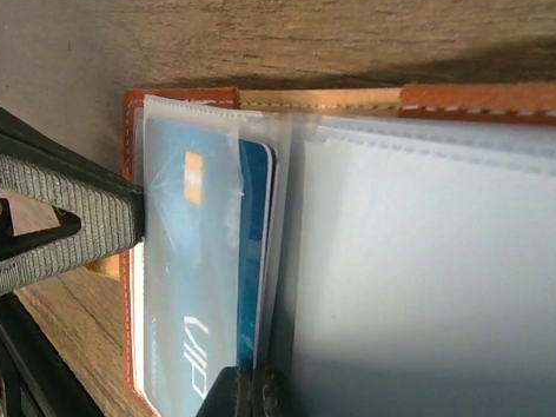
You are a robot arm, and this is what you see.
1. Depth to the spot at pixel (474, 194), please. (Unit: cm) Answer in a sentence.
From the viewpoint of this photo, the spot at pixel (474, 194) is 6.5 centimetres away.
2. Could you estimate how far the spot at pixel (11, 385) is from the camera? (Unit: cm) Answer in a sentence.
The depth of the spot at pixel (11, 385) is 27.7 centimetres.
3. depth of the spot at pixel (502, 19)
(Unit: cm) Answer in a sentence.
The spot at pixel (502, 19) appears at a camera distance of 6.7 centimetres.
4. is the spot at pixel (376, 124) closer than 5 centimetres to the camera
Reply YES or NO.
NO
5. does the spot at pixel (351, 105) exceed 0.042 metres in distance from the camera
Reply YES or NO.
YES
